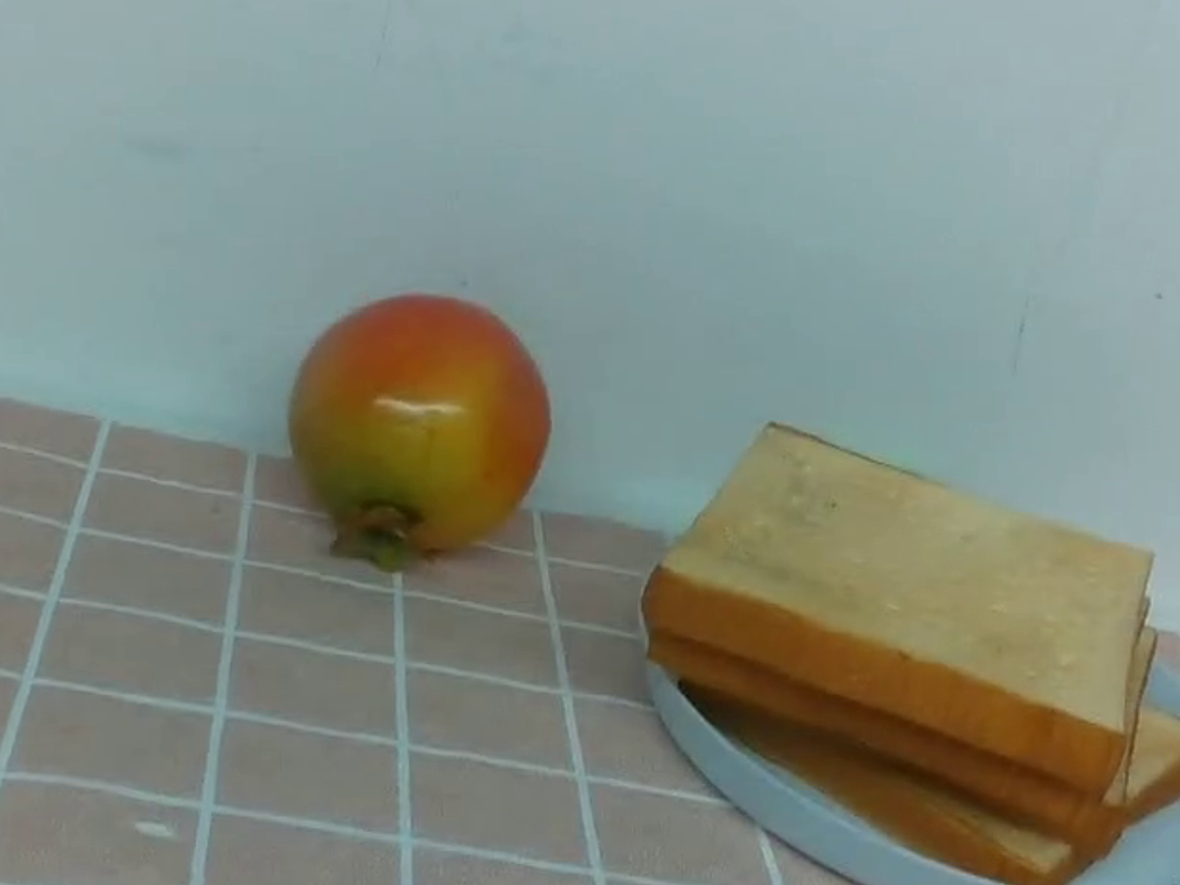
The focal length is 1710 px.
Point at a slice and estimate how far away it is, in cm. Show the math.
Position in the image: (927, 602)
Edge pixels: (698, 518), (1128, 676)
Apparent size = sqrt((1128 - 698)**2 + (676 - 518)**2) = 458 px
Real size ~ 11.3 cm
Depth = focal length * real size / apparent size = 1710 * 11.3 / 458 = 42.2 cm
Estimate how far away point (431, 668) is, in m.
0.479
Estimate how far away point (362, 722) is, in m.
0.449
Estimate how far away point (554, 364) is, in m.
0.560
